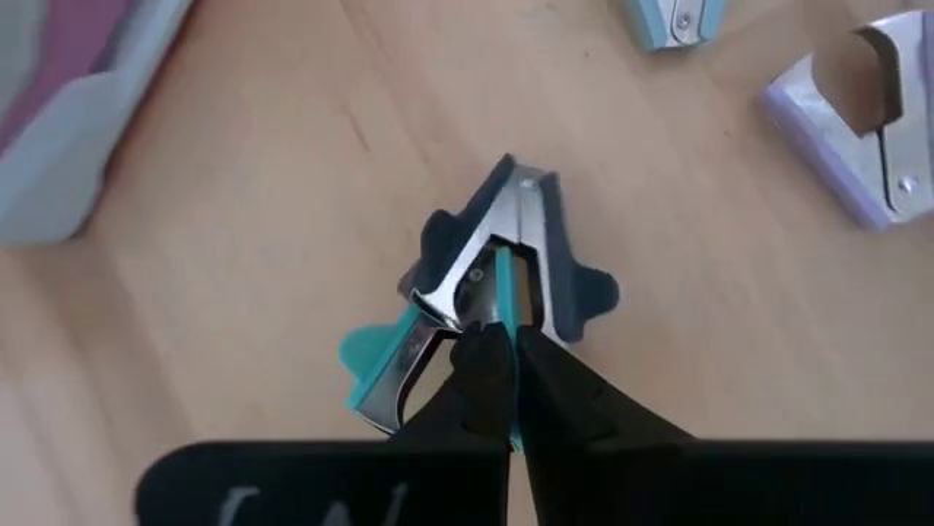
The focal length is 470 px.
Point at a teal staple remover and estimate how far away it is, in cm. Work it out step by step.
Pixel: (676, 22)
Edges: (634, 25), (718, 25)
Span in pixels = 718 - 634 = 84 px
Actual span ~ 2.4 cm
Distance = focal length * actual span / span in pixels = 470 * 2.4 / 84 = 13.4 cm
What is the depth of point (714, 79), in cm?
14.7
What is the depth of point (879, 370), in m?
0.142
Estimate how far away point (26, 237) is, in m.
0.147
